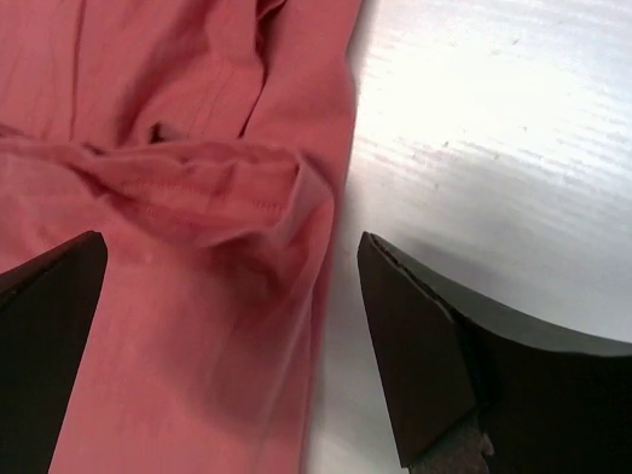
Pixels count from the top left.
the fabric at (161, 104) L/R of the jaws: left
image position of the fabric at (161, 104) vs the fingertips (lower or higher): higher
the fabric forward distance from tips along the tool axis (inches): 3
